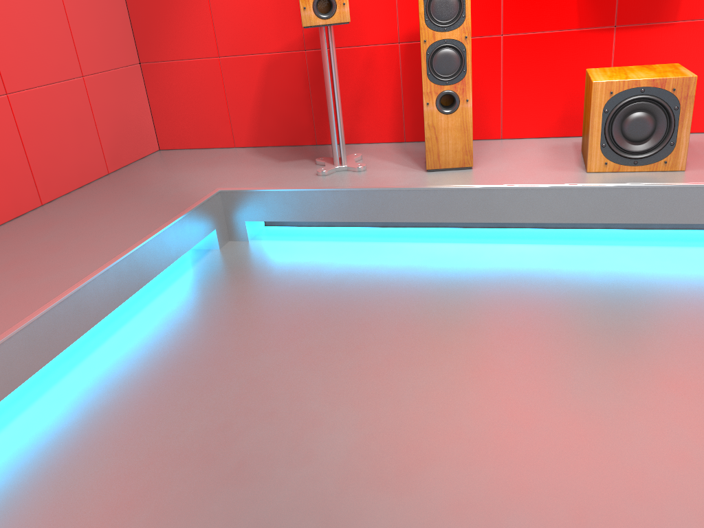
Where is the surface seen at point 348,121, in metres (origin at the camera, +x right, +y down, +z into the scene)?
(-0.02, -0.77, 3.28)

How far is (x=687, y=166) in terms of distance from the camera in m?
2.42

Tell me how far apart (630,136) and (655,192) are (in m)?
0.26

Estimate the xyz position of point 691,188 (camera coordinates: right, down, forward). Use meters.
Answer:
(1.24, -0.27, 2.22)

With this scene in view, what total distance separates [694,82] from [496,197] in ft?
2.67

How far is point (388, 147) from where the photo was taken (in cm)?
318

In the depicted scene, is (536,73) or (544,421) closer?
(544,421)

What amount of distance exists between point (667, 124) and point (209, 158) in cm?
224

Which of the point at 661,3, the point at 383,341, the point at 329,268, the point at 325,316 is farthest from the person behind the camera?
the point at 661,3

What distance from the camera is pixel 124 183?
3034 millimetres

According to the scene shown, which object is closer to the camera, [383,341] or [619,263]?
[383,341]

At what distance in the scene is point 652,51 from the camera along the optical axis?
276 cm

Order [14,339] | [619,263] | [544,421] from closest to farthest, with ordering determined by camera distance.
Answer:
[544,421] → [14,339] → [619,263]

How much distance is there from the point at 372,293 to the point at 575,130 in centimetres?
149

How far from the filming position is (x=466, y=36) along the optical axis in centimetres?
244

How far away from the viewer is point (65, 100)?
9.59 ft

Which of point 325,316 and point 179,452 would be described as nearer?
point 179,452

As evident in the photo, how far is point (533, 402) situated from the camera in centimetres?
158

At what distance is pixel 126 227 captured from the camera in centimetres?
240

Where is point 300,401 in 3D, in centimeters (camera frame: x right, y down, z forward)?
(-14, 38, 167)

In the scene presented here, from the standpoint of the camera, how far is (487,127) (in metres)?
3.10

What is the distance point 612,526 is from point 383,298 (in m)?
1.13

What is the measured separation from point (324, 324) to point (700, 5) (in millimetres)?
2163
